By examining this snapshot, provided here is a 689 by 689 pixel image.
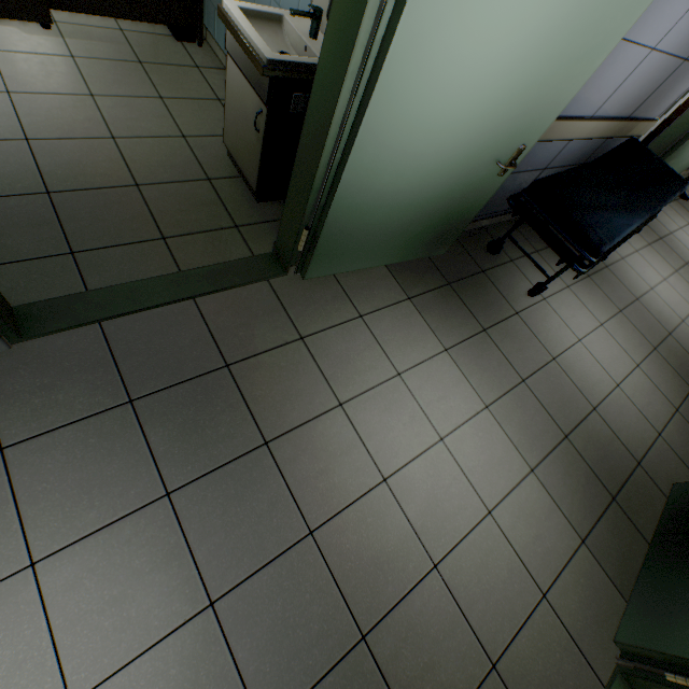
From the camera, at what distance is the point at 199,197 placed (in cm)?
253

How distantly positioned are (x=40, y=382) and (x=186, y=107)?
102 inches

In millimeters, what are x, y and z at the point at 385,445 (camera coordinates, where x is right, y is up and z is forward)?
(251, -609, 2086)

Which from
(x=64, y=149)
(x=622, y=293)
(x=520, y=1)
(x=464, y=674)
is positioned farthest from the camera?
(x=622, y=293)

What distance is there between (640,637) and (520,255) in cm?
309

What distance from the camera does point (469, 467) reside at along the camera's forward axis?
2205 millimetres

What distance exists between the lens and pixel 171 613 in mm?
1413

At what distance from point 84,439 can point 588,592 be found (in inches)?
114

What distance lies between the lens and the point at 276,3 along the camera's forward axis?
257 cm

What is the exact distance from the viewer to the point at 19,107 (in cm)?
238

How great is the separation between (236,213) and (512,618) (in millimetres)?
3077

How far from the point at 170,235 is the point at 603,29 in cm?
263

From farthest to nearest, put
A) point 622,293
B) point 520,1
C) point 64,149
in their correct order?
point 622,293 → point 64,149 → point 520,1

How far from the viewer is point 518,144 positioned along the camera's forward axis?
220cm

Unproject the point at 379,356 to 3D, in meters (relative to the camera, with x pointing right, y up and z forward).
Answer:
(0.24, -0.09, 2.38)

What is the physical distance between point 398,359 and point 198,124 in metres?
2.59

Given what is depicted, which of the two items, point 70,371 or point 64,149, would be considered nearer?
point 70,371

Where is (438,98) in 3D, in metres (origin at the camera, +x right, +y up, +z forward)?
(0.44, 1.15, 1.61)

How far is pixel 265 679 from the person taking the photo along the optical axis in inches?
55.6

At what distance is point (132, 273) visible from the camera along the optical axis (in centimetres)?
207

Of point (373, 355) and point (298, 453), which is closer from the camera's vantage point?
point (298, 453)

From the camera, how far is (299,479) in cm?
183

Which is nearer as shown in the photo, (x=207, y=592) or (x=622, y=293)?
(x=207, y=592)
